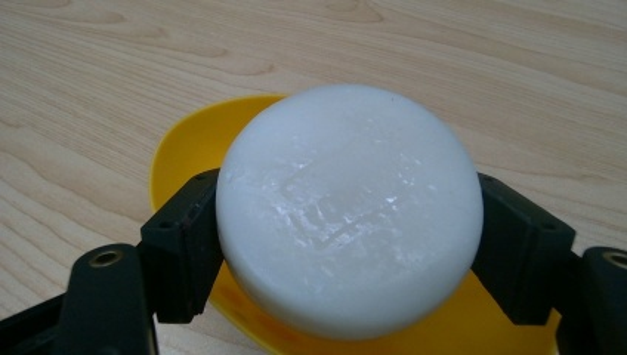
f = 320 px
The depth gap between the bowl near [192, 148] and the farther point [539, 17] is 80 mm.
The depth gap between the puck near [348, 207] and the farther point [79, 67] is 131 mm.
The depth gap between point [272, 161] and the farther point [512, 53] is 110 mm.
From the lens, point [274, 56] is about 196 mm away.
